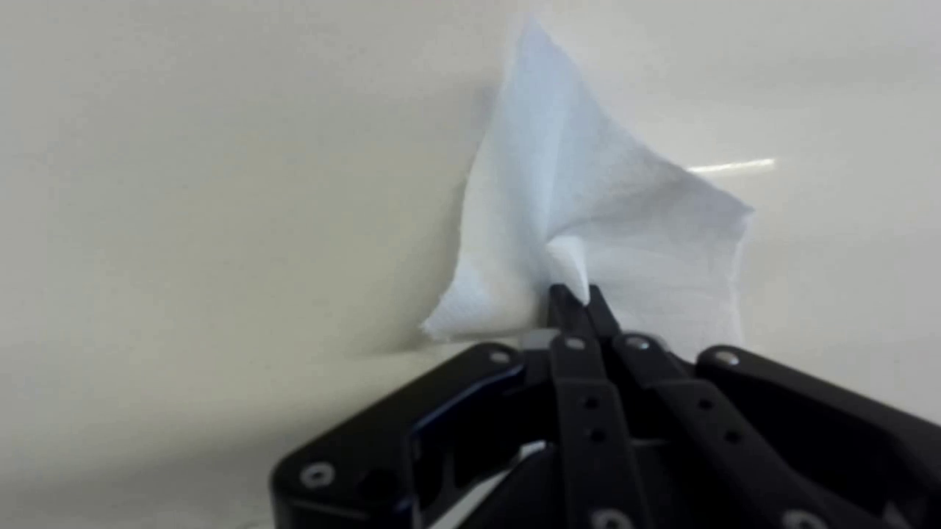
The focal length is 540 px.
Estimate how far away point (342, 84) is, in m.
0.15
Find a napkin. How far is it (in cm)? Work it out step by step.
Position in the image: (586, 214)
Opposite edges: (469, 175), (739, 260)
Apparent span = √((739 - 469)² + (260 - 175)²) = 283 px
True span ≈ 8.9 cm
Depth = focal length × true span / apparent span = 540 × 8.9 / 283 = 17.0 cm
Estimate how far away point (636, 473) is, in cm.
7.8
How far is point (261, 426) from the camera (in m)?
0.18
